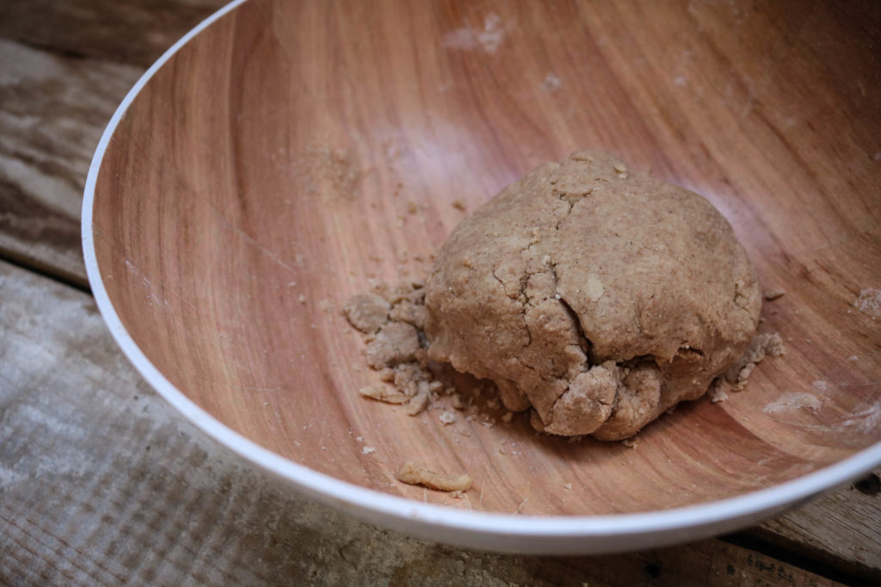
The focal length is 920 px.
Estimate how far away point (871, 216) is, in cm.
37.2
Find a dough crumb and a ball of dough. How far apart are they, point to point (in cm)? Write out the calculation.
Dough crumb: pixel (432, 478), depth: about 32.8 cm
Ball of dough: pixel (592, 296), depth: about 33.3 cm
Offset in the image plane: about 8.7 cm
Depth offset = 33.3 - 32.8 = 0.5 cm
Total distance = sqrt(offset in the image plane^2 + depth offset^2) = sqrt(8.7^2 + 0.5^2) = 8.7 cm
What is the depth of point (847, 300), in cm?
36.3
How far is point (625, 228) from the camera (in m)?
0.347
